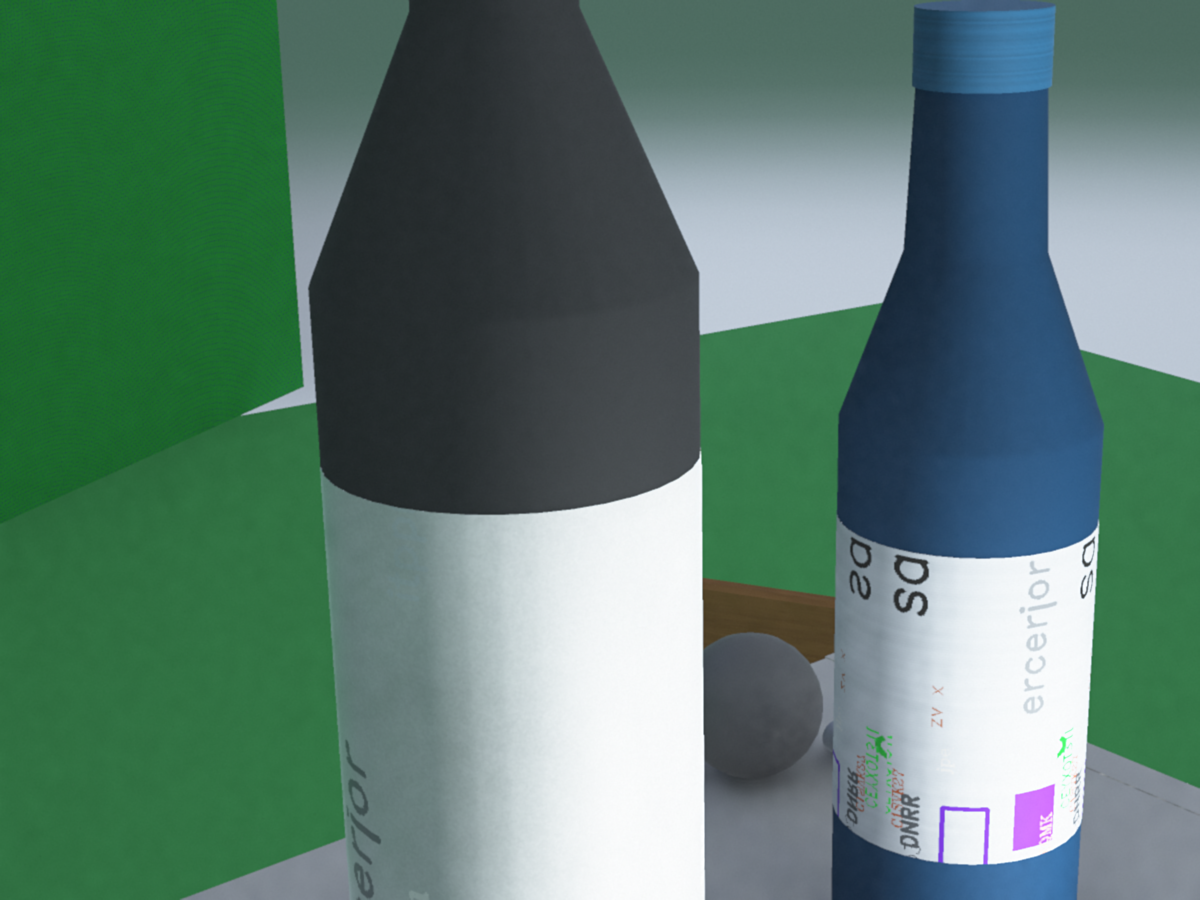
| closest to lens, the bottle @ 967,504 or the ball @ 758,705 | the bottle |
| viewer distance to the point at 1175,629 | 3.97 metres |
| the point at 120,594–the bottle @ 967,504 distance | 4.05 metres |
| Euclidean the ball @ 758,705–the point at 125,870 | 2.76 metres |
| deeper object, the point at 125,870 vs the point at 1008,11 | the point at 125,870 |
